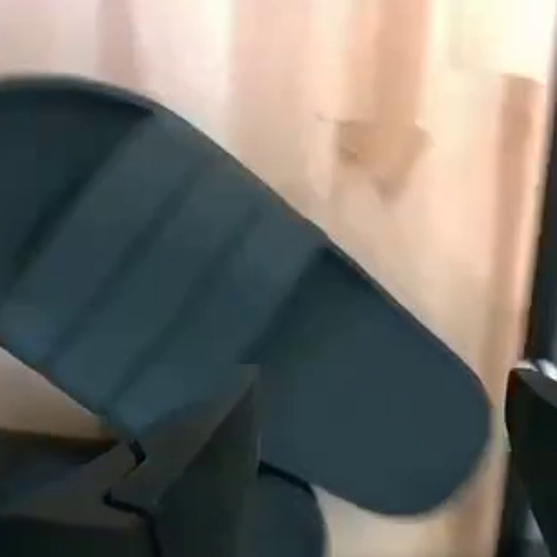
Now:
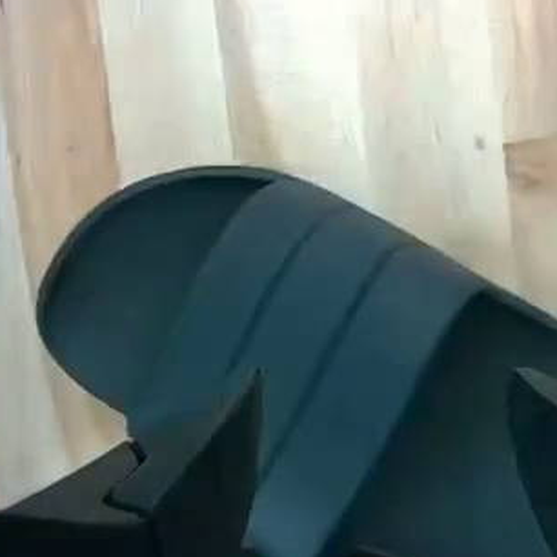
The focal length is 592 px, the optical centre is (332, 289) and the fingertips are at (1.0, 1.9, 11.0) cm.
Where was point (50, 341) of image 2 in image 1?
out of view
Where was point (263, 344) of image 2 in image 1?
[144, 276]
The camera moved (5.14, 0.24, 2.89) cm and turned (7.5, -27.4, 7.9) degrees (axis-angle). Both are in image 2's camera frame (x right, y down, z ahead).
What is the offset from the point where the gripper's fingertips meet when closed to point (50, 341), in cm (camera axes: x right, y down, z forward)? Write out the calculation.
In image 1: out of view, so can't triangulate
Depth by eye ≈ 20.6 cm
Right of the camera = (x - centre x) × depth / focal length = (50 - 332) × 20.6 / 592 = -9.8 cm
Down from the camera = (y - centre y) × depth / focal length = (341 - 289) × 20.6 / 592 = 1.8 cm
From the fingertips = (right, down, depth) - fingertips = (-9.8, 1.8, 20.6) - (1.0, 1.9, 11.0) = (-10.8, -0.1, 9.6) cm
Is that point where the fingertips would close? no
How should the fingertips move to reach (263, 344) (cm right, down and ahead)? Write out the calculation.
In image 1: (144, 276)
Lens distortion: small
Corrected for the turn = (144, 276) rotated by (-7.5, 27.4, -7.9) degrees = (439, 360)
Disparity in x = 439 - 263 = 176 px
Pixels from centre = 439 - 332 = 107 px
Depth = (focal length × move right - pixels from centre × move ahead) / disparity = (592 × 5.14 - 107 × 2.89) / 176 = (3042.88 - 309.23) / 176 = 2733.65 / 176 = 15.5 cm
Right of the camera = (x - centre x) × depth / focal length = (263 - 332) × 15.5 / 592 = -1.8 cm
Down from the camera = (y - centre y) × depth / focal length = (344 - 289) × 15.5 / 592 = 1.4 cm
From the fingertips = (right, down, depth) - fingertips = (-1.8, 1.4, 15.5) - (1.0, 1.9, 11.0) = (-2.8, -0.5, 4.5) cm
Is that point where the fingertips would close? no
